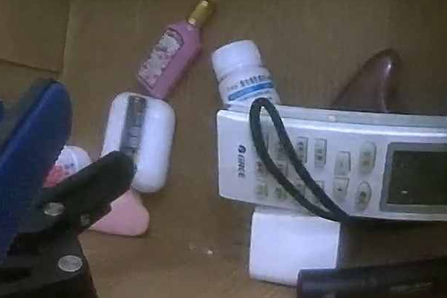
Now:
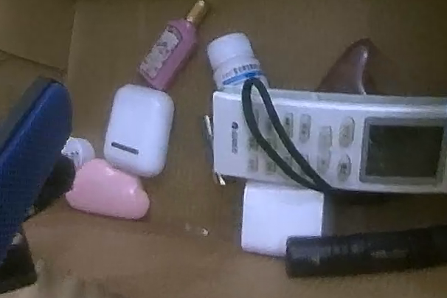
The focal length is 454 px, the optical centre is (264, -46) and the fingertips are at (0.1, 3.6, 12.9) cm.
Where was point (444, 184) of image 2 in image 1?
out of view
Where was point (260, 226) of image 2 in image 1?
[270, 254]
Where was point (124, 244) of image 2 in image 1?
[123, 264]
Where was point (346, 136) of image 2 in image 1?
[366, 162]
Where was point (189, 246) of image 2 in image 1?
[193, 270]
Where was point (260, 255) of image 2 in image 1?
[269, 284]
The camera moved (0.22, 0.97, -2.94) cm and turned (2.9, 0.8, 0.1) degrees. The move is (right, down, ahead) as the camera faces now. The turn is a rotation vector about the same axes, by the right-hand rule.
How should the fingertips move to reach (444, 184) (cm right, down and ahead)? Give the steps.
Match in image 1: out of view, so can't triangulate
Depth ≈ 18.0 cm
Right of the camera ≈ 8.4 cm
Down from the camera ≈ 10.7 cm
From the fingertips = (right, down, depth) - fingertips = (8.4, 10.7, 18.0) - (0.1, 3.6, 12.9) = (8.3, 7.1, 5.1) cm
Between the fingers? no
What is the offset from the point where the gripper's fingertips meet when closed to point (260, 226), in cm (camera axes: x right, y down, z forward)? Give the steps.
Match in image 1: (270, 254)
Lens distortion: too large to triangulate
Depth ≈ 19.5 cm
Right of the camera ≈ -0.2 cm
Down from the camera ≈ 13.4 cm
From the fingertips = (right, down, depth) - fingertips = (-0.2, 13.4, 19.5) - (0.1, 3.6, 12.9) = (-0.3, 9.8, 6.6) cm
Between the fingers? no
